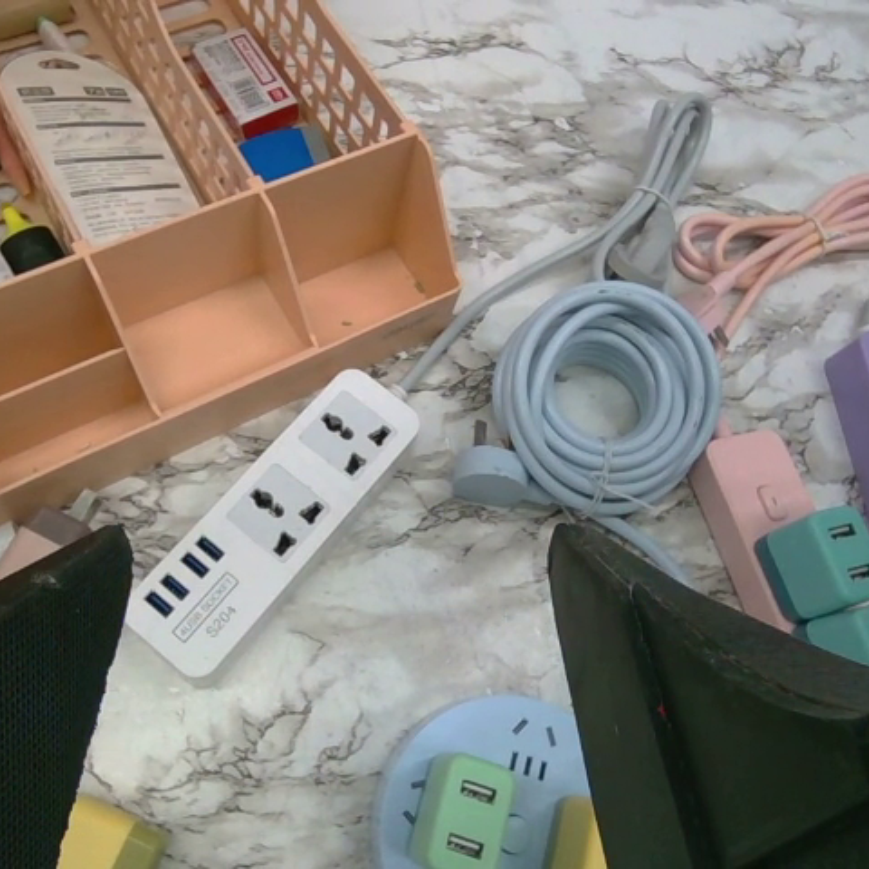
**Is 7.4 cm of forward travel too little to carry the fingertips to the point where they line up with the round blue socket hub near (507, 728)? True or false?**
false

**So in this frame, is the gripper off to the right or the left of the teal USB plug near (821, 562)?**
left

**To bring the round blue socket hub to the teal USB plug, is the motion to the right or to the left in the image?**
right

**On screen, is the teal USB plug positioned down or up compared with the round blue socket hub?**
up

